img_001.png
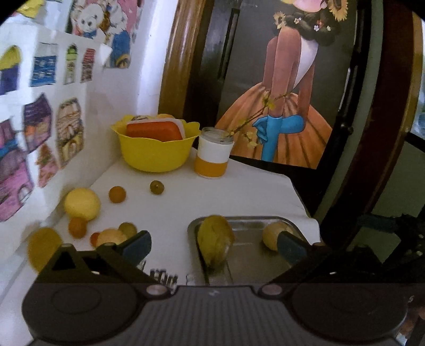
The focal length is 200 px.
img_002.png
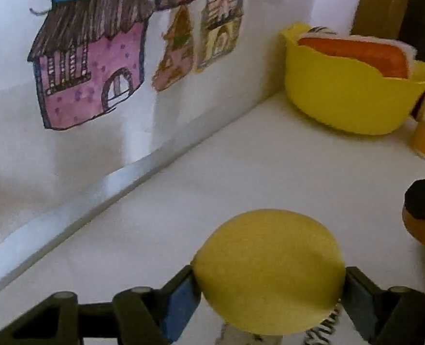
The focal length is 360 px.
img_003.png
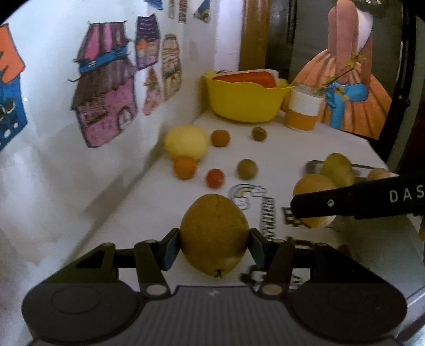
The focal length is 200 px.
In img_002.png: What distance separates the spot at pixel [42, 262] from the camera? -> Approximately 20.3 cm
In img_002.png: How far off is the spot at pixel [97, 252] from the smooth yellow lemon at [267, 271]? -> Approximately 13.6 cm
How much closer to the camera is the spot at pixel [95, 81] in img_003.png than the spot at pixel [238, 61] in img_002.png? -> 23.2 cm
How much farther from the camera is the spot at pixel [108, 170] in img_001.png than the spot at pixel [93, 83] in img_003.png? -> 29.8 cm
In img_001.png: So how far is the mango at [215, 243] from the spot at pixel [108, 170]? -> Approximately 32.5 cm
